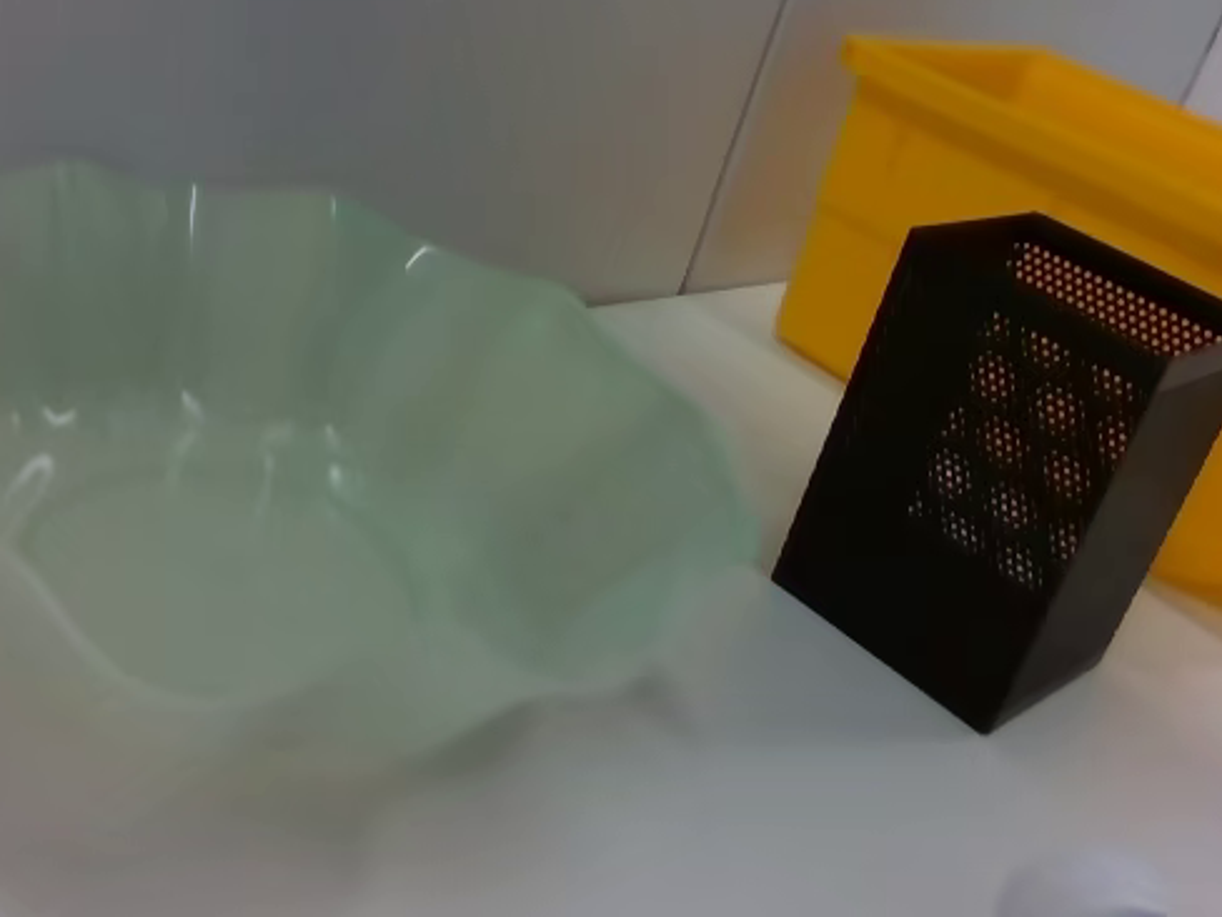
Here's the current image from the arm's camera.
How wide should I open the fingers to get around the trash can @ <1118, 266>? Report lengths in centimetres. about 9.4 centimetres
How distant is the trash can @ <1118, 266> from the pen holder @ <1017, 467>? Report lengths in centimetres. about 8.1 centimetres
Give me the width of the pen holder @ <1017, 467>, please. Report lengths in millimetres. about 94 millimetres
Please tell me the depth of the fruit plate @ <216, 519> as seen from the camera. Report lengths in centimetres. about 37.0 centimetres
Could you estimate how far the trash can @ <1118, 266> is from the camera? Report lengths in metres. about 0.415 metres
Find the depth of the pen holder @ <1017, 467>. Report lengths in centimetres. about 36.7 centimetres
